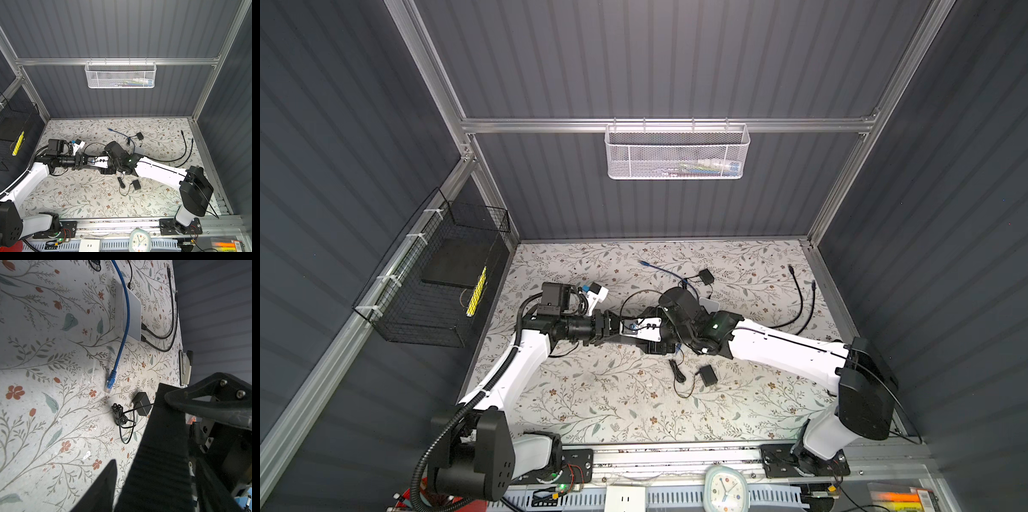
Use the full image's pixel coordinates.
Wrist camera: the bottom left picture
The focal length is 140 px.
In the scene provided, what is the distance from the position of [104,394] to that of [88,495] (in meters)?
0.23

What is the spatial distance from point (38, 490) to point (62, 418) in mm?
87

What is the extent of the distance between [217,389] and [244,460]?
0.06 metres

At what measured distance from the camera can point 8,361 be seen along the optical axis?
0.20 metres

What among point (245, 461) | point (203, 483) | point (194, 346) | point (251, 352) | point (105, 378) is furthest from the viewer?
point (194, 346)

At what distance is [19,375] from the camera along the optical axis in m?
0.20

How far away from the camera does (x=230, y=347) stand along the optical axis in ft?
1.94

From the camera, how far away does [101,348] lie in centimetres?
29.5

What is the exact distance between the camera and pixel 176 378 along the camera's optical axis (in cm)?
59.1

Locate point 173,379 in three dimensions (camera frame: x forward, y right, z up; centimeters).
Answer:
(56.2, 19.9, 2.6)

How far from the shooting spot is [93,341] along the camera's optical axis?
0.929 feet

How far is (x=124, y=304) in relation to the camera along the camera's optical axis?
0.32 m

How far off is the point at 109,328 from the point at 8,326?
0.531ft

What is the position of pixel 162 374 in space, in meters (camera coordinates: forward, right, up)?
(0.489, 0.132, 0.039)

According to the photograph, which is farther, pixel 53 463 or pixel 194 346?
pixel 194 346

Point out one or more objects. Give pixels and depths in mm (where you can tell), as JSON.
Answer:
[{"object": "blue cable", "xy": [125, 333]}, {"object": "small black adapter", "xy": [142, 404], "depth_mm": 357}, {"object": "white box", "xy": [136, 312], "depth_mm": 352}]

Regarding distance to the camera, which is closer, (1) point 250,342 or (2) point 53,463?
(2) point 53,463

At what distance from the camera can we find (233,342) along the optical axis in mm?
580
